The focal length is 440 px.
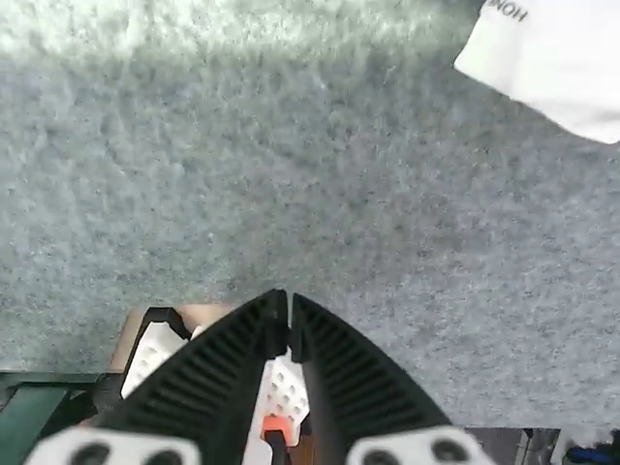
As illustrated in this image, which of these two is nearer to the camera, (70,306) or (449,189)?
(449,189)

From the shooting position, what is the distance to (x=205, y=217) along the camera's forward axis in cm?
20.4

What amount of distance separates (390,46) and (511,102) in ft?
0.169

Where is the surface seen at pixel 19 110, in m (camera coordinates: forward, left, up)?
(0.185, 0.127, 0.052)

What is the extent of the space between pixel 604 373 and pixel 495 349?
0.062 m

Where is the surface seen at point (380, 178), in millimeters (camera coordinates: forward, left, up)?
(188, -26, 23)

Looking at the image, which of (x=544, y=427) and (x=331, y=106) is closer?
(x=331, y=106)

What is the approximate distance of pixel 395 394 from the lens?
0.299 feet

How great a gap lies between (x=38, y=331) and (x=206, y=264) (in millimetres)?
117

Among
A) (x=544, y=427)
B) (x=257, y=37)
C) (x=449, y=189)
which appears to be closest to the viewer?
(x=257, y=37)

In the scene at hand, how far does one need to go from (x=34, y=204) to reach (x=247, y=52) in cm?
12.8

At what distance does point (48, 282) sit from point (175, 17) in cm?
15.5

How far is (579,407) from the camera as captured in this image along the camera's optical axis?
0.822ft

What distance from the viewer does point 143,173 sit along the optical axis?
0.195 metres

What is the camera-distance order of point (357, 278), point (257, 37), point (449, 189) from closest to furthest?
point (257, 37), point (449, 189), point (357, 278)

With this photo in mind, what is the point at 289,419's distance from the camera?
0.772 feet

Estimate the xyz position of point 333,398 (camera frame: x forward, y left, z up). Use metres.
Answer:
(0.092, -0.003, -0.035)

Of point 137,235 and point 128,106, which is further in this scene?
point 137,235

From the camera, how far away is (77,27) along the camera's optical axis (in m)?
0.166

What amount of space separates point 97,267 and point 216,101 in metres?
0.112

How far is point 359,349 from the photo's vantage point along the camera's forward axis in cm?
10.7

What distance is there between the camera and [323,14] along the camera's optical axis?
6.22 inches

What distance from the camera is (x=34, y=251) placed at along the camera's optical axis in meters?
0.222
